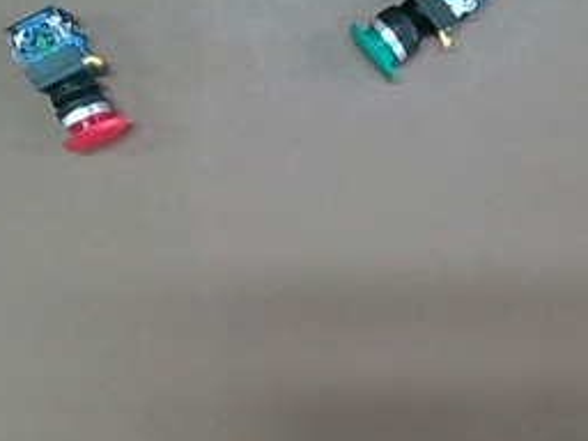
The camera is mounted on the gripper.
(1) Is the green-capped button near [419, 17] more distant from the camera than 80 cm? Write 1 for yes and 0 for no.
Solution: 0
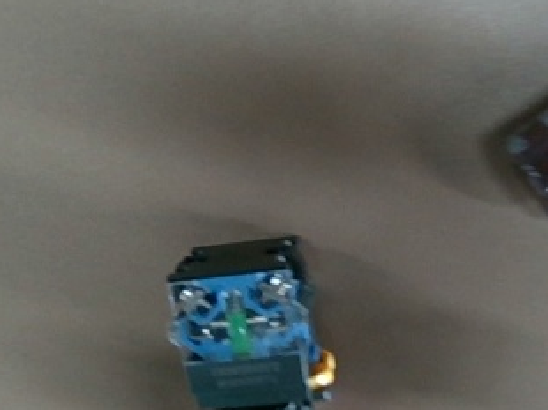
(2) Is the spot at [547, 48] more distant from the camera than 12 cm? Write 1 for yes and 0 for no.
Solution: 1
